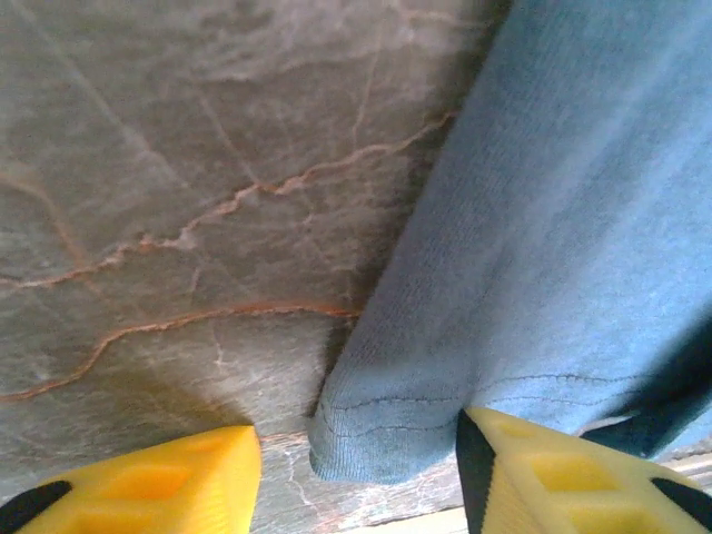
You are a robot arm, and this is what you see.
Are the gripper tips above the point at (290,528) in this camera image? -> Yes.
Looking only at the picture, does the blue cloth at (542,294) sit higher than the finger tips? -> Yes.
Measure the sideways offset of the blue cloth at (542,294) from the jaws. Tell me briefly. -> 3.4 cm right or so.
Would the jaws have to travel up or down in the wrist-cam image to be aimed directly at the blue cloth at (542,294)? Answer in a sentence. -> Go up to aim at the blue cloth at (542,294).
